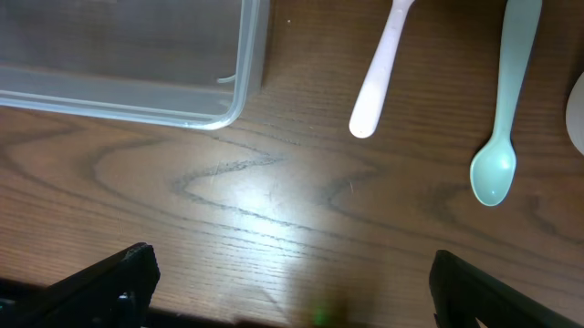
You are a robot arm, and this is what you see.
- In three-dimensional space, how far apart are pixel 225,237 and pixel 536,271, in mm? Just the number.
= 289
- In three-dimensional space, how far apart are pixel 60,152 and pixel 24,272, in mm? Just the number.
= 173
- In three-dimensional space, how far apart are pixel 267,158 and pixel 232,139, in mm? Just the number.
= 36
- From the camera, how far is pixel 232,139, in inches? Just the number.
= 10.4
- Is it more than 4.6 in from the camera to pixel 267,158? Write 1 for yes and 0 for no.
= 1
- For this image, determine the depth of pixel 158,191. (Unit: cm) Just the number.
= 28.8
